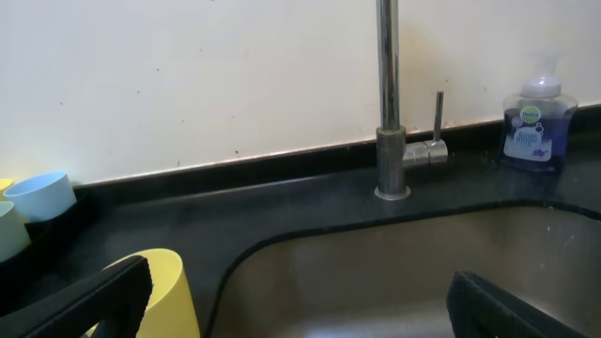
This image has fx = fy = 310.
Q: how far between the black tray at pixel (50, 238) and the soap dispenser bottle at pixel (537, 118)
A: 67.4 centimeters
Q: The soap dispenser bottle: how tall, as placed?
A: 11.5 centimeters
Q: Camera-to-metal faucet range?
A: 39.2 centimeters
